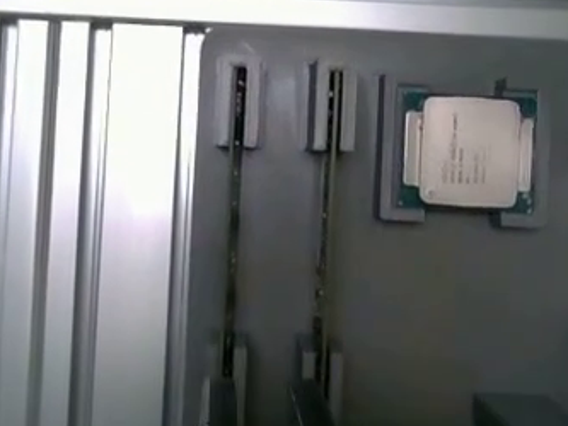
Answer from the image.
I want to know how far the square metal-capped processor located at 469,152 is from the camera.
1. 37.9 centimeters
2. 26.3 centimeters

2.

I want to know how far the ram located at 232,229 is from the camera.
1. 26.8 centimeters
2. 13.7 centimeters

1.

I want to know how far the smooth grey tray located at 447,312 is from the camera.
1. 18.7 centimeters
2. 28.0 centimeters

2.

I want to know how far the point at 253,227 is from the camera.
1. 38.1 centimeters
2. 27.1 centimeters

2.

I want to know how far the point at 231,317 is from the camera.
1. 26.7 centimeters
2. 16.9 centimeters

1.

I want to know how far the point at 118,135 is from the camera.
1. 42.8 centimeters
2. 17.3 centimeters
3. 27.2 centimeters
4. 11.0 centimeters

3.

